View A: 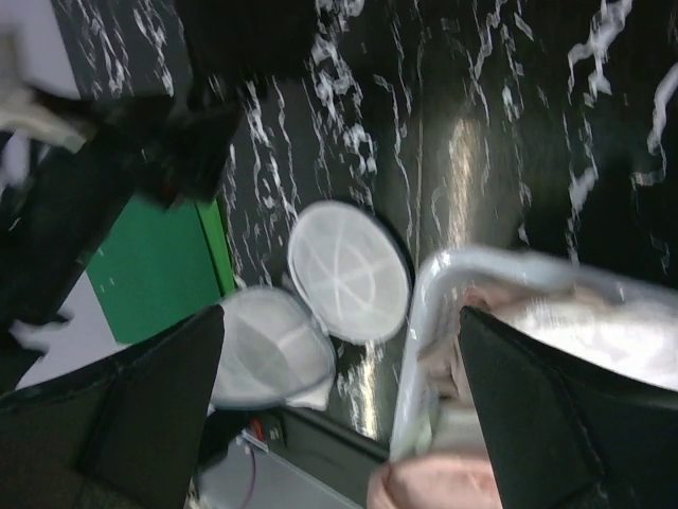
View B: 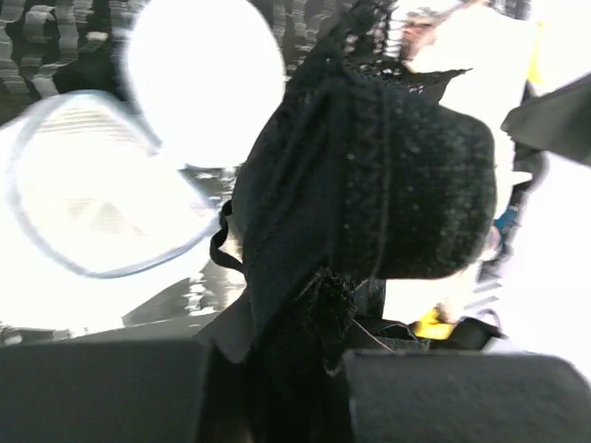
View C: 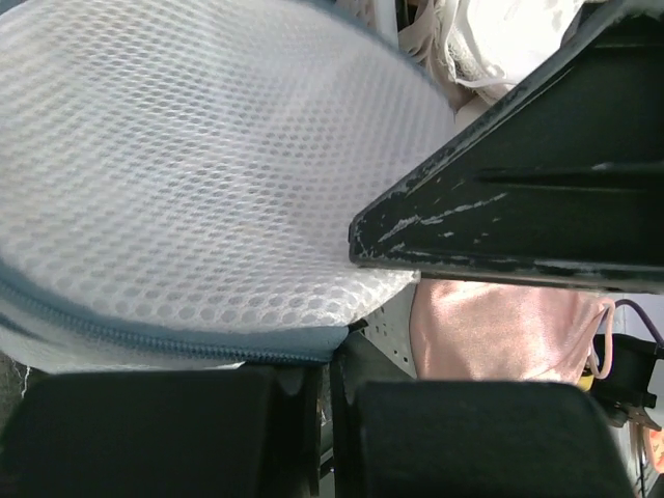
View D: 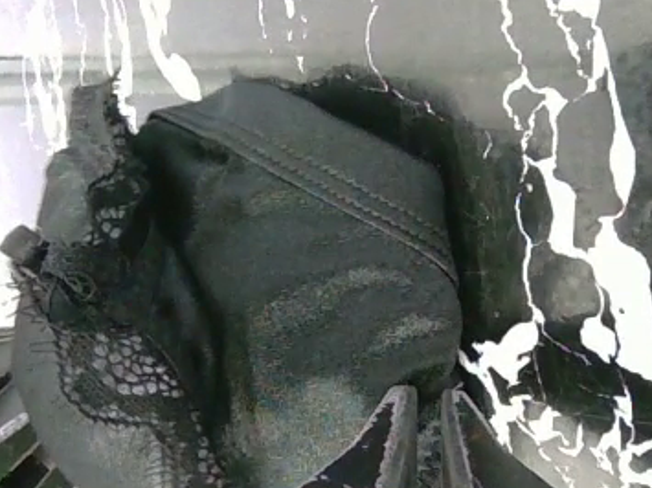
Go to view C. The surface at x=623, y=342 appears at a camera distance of 393 millimetres.
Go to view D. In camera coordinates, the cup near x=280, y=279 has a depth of 163 millimetres.
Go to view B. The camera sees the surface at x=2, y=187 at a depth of 282 millimetres.
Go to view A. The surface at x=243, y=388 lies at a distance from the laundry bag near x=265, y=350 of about 58 millimetres.
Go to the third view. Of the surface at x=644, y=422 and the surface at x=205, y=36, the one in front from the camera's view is the surface at x=205, y=36.
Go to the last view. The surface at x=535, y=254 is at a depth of 137 millimetres.
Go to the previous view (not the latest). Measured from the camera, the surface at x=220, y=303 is 91 millimetres away.
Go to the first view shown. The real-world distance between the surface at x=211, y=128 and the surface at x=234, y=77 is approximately 177 millimetres.
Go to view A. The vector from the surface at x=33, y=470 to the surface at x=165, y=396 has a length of 41 millimetres.
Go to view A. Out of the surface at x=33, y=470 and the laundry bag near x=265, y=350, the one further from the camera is the laundry bag near x=265, y=350.
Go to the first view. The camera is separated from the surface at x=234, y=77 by 443 millimetres.
